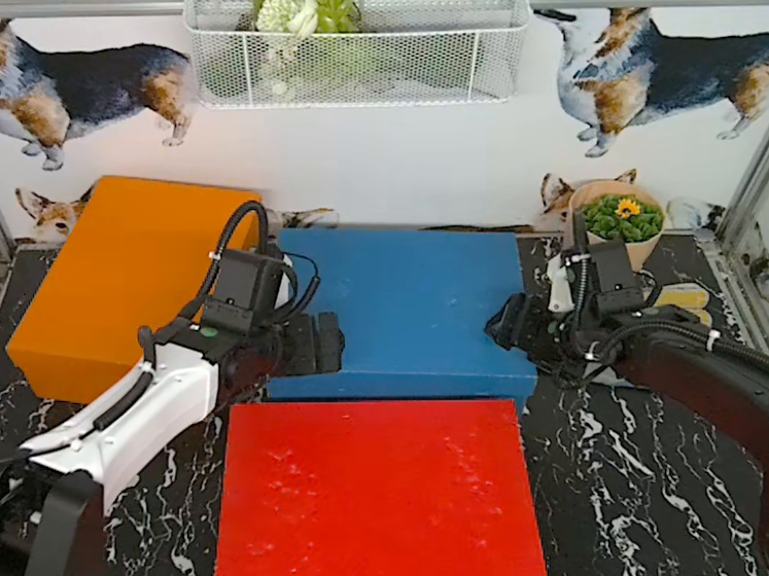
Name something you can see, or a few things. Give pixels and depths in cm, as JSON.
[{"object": "red shoebox", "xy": [420, 526], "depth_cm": 79.2}, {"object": "white wire mesh basket", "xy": [257, 39], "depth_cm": 85.5}]
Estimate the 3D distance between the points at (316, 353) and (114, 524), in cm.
34.9
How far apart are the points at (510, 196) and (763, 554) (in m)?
0.77
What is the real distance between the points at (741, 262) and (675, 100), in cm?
33.7
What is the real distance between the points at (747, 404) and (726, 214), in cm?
79.7
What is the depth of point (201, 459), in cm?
99.1
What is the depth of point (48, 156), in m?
1.16
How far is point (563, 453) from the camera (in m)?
1.00
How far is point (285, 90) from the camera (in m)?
0.91
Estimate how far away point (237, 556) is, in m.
0.79
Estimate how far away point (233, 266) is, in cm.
71.9
